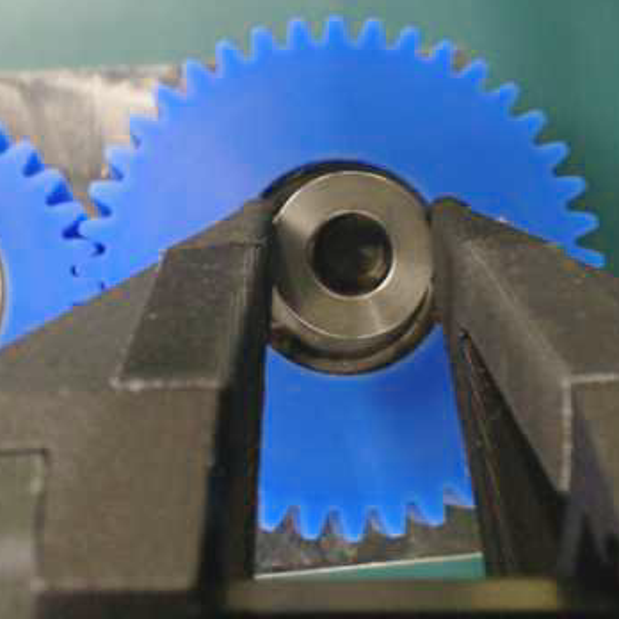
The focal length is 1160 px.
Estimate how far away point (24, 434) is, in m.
0.081
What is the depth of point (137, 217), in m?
0.183
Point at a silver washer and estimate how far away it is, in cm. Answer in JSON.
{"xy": [349, 290], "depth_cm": 18.3}
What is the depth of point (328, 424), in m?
0.178
